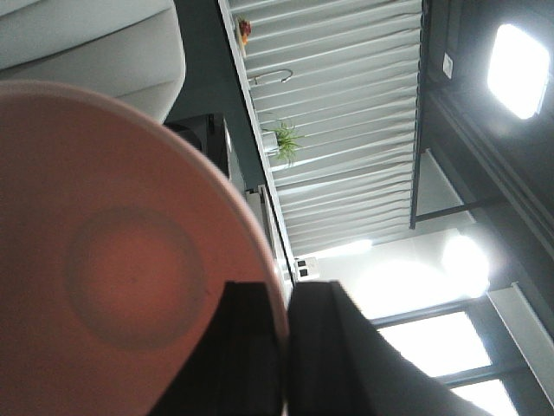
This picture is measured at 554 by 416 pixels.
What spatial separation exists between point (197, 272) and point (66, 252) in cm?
5.4

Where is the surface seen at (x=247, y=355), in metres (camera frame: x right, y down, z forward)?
(-0.006, 0.032, 0.087)

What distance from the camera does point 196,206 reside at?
151 mm

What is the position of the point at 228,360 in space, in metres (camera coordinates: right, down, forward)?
(-0.009, 0.032, 0.085)

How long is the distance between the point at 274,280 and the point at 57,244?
104mm

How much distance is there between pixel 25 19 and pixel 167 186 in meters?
0.897

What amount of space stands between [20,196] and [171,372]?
8.5cm

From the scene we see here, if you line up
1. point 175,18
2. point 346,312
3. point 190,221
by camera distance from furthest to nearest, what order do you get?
point 175,18
point 190,221
point 346,312

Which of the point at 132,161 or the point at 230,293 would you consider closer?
the point at 230,293

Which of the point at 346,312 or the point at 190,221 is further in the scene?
the point at 190,221

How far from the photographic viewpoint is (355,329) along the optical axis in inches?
3.60

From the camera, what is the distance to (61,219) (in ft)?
0.544

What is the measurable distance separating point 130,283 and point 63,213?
0.121ft

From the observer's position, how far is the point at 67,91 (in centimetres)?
12.7

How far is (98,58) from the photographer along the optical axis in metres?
0.968

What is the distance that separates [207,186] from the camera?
0.141 m

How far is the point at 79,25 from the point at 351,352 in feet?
3.315

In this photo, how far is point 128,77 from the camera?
3.311 feet

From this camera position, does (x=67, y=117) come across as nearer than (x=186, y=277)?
Yes

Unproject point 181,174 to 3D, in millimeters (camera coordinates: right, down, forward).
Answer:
(-31, -8, 144)

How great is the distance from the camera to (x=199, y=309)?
162 millimetres

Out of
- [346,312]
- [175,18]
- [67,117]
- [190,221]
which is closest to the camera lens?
[346,312]

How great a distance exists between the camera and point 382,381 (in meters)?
0.075
